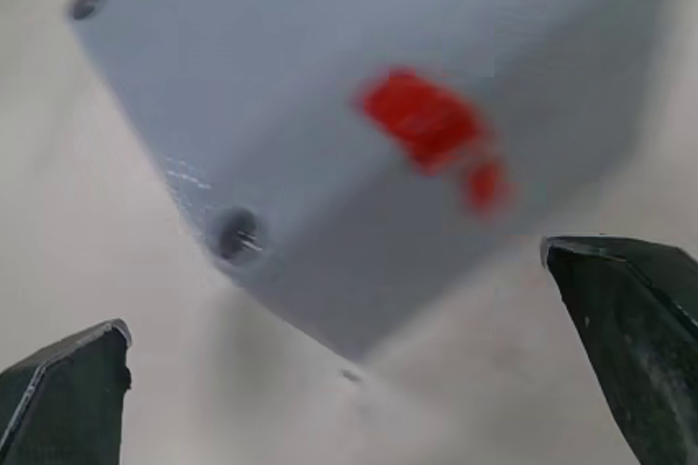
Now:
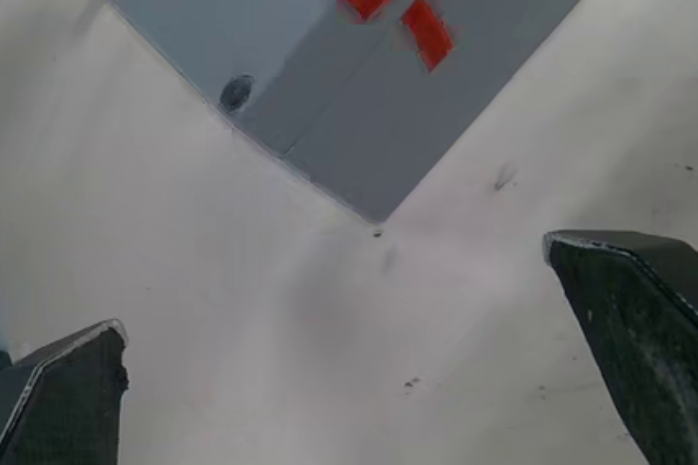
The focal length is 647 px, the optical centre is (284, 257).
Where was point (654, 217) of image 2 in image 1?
hidden
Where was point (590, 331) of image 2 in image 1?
on the gripper
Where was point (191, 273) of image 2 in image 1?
hidden
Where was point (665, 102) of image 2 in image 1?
out of view
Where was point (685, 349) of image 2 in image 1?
on the gripper
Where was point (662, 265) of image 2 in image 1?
on the gripper
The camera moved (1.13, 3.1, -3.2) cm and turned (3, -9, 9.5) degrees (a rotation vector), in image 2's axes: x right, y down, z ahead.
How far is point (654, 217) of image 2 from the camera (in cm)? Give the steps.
Match in image 1: hidden, so can't triangulate
Depth by eye ~ 11.6 cm
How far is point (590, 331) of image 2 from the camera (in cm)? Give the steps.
Match in image 1: it moves with the camera, so can't triangulate
Depth by eye ~ 9.6 cm
